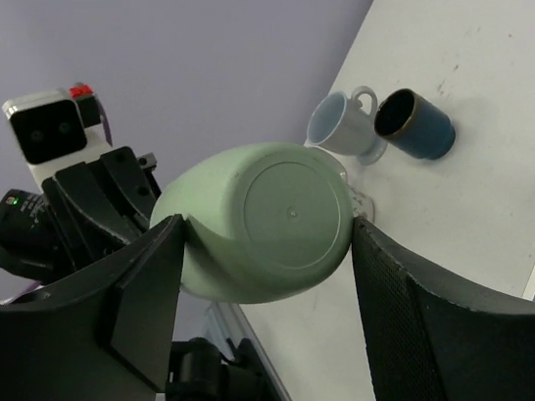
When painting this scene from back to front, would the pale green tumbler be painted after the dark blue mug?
Yes
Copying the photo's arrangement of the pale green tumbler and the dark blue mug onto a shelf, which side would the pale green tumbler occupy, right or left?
Left
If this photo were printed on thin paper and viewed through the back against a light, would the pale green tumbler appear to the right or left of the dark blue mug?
Right
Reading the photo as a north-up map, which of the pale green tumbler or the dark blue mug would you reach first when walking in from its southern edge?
The pale green tumbler
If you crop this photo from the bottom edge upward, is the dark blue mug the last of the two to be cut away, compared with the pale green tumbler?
Yes
